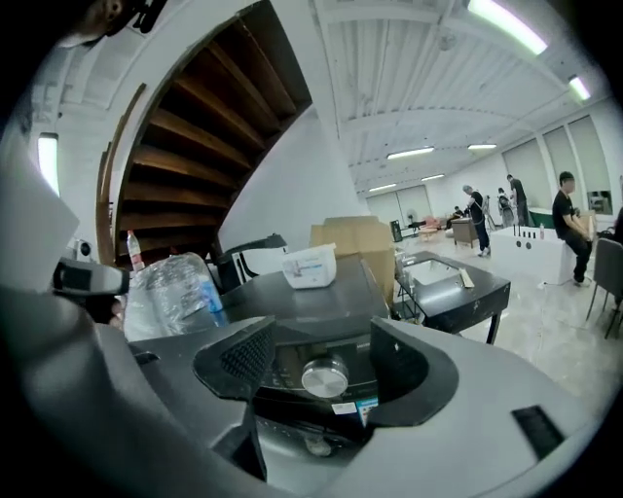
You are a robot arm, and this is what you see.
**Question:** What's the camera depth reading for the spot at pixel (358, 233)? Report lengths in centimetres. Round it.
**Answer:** 97 cm

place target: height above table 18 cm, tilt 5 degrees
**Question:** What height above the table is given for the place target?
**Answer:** 18 cm

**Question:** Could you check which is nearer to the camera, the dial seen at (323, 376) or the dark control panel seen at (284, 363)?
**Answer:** the dial

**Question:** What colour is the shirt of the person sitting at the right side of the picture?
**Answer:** The shirt is black.

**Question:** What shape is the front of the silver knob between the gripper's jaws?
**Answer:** Round

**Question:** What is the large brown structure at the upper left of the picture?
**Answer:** It is a curved staircase seen from below.

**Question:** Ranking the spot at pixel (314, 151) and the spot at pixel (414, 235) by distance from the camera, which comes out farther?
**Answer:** the spot at pixel (414, 235)

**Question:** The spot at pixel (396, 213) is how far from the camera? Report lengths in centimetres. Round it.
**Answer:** 481 cm

